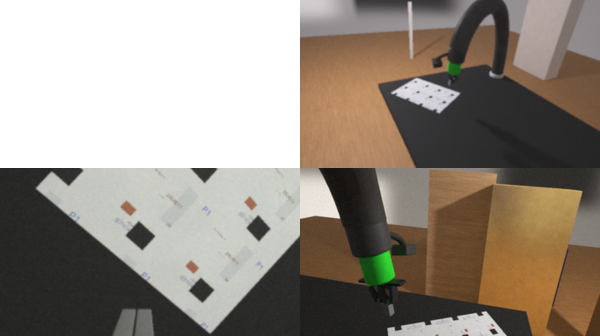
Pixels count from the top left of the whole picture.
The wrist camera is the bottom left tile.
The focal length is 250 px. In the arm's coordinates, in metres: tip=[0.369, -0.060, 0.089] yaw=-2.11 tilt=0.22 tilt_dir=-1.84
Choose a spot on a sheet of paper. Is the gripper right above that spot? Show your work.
Sheet of paper: at (217, 171)
Spot straight below the gripper: (121, 257)
Gap right in the image ≈ 0.087 m
Gap up in the image ≈ 0.073 m
Image right, in the arm's axes = (cos(yaw), sin(yaw)) = (cos(-2.11), sin(-2.11)) = (-0.513, -0.858)
Image up, in the arm's axes = (-sin(yaw), cos(yaw)) = (0.858, -0.513)
Move = gap right * image right + gap up * image up = 0.087 * (-0.513, -0.858) + 0.073 * (0.858, -0.513) = (0.018, -0.112) m
Target = tip + move = (0.369, -0.060) + (0.018, -0.112) = (0.387, -0.172) m
Length of the move = sqrt(0.018^2 + (-0.112)^2) = 0.113 m
Lined up (within 0.02 m)? 0.113 >= 0.02, so no
